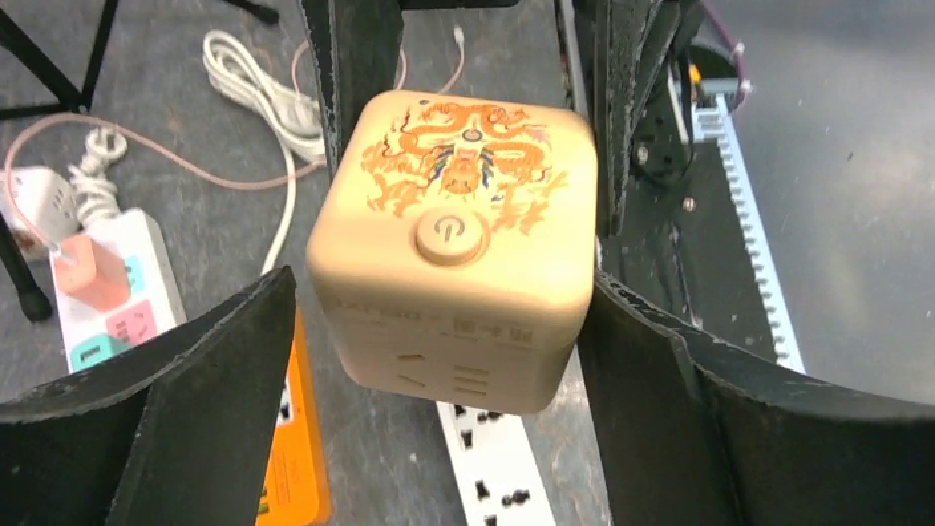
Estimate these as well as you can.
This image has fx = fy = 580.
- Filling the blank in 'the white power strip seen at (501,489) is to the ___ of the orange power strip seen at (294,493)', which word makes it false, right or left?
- left
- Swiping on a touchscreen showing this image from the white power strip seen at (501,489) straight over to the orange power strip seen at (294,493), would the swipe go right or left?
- left
